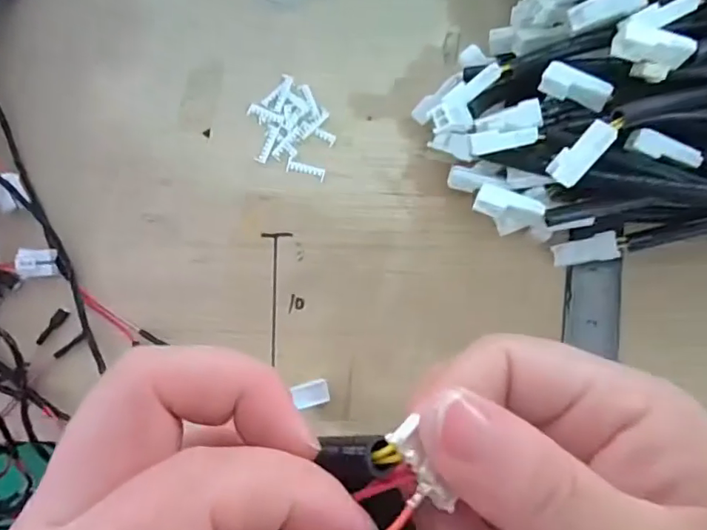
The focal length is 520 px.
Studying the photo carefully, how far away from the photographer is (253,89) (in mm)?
284

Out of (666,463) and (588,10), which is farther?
(588,10)

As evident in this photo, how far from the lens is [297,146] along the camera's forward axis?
27.7cm

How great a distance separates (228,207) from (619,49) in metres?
0.190

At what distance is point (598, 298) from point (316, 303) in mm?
139

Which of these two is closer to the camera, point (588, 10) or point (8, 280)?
point (588, 10)

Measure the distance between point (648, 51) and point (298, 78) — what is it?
0.163 m

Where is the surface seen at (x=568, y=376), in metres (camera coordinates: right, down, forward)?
(0.050, 0.026, 0.127)

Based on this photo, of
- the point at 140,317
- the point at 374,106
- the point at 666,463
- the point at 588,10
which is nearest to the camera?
the point at 666,463

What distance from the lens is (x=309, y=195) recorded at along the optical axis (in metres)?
0.275

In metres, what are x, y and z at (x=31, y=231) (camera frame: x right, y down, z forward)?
(-0.173, -0.018, 0.268)

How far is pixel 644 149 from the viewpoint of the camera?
238 mm

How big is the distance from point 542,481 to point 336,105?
0.738 ft

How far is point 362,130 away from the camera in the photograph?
0.283 metres

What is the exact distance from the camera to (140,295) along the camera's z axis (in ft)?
0.847

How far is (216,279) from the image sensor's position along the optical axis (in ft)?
0.869

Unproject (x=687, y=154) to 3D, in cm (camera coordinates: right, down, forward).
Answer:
(14.3, -4.8, 23.7)

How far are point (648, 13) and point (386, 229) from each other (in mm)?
142

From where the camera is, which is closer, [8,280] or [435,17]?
[8,280]

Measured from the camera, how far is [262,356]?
26.0 centimetres

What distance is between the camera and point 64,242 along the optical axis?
26.0 cm

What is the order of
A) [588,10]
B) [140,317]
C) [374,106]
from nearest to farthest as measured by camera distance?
[588,10]
[140,317]
[374,106]

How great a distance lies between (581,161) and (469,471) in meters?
0.160
